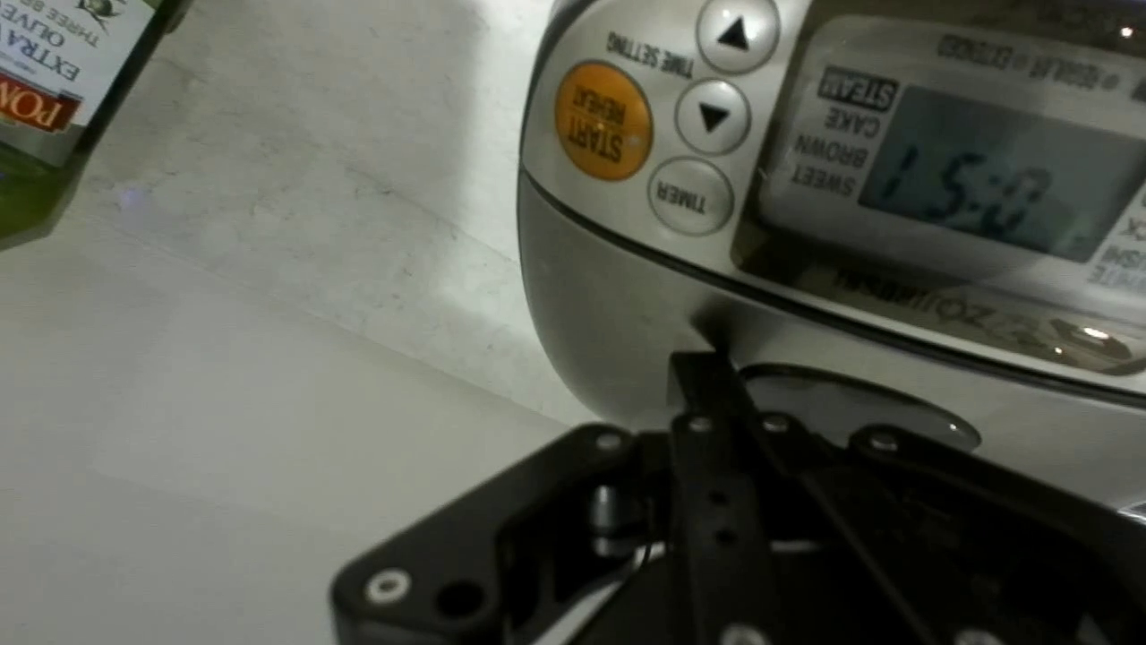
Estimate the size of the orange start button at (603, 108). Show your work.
True span ≈ 2.5 cm
Endpoints: (603, 63), (603, 180)
Apparent span = 180 − 63 = 117 px
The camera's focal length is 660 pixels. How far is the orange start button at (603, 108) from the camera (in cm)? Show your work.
Depth = focal length × true span / apparent span = 660 × 2.5 / 117 = 14.1 cm
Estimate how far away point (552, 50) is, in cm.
15.0
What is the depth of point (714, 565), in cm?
8.1
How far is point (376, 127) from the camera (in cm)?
58.0
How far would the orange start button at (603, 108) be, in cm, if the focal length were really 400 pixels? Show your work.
Depth = focal length × true span / apparent span = 400 × 2.5 / 117 = 8.5 cm
